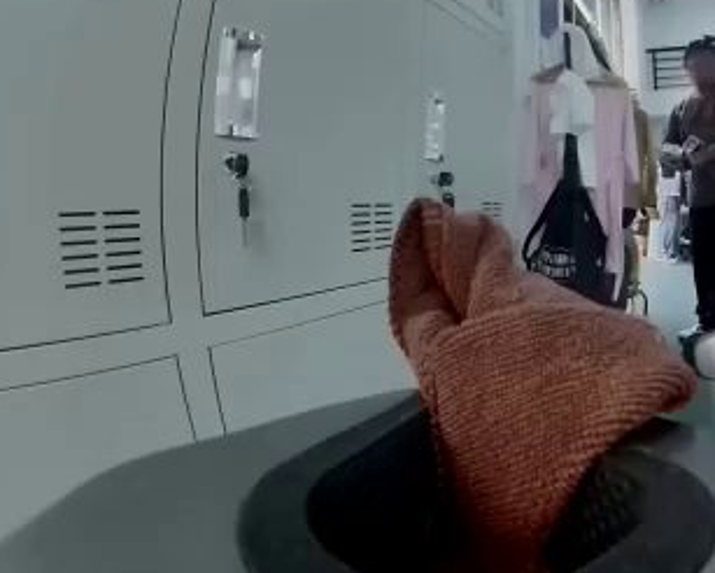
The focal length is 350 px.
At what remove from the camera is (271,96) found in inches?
13.20

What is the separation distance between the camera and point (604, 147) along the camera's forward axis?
1132mm

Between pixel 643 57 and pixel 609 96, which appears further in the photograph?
pixel 643 57

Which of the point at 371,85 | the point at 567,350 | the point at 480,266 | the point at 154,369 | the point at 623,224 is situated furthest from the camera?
the point at 623,224

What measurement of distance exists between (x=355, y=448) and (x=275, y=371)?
353 mm

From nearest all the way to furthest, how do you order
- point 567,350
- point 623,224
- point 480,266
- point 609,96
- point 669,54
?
point 567,350 < point 480,266 < point 609,96 < point 623,224 < point 669,54

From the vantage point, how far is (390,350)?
1.681ft

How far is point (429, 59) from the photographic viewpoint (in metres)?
0.446

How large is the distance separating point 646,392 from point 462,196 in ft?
1.764

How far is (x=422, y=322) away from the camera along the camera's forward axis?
9.8cm

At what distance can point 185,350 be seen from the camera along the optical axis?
0.344m

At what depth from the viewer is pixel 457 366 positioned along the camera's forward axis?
0.254ft

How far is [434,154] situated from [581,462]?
49.8 centimetres

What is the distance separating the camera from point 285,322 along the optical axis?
1.324 ft

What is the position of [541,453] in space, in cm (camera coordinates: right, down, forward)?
(3.6, 3.6, 6.4)

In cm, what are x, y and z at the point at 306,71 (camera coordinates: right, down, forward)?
(-6.7, -23.0, 34.8)

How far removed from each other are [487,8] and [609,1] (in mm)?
4856

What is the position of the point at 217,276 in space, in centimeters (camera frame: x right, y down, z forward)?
(-13.6, -0.8, 34.9)

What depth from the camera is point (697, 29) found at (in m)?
2.595

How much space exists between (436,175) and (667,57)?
6.105m

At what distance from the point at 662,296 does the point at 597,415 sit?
3.171 meters

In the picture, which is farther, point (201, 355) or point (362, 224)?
point (362, 224)

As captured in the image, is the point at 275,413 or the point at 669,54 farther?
the point at 669,54
